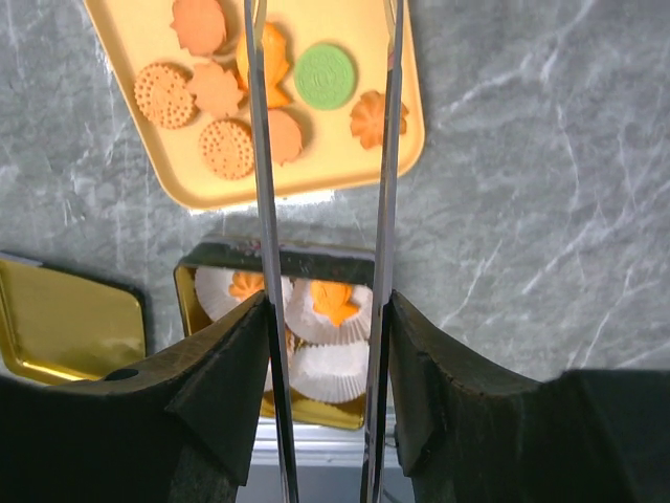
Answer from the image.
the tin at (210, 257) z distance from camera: 0.342 metres.
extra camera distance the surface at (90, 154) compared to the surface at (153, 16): 0.061 metres.
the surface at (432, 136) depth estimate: 0.312 metres.
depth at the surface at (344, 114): 0.311 metres.
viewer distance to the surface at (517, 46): 0.277 metres.
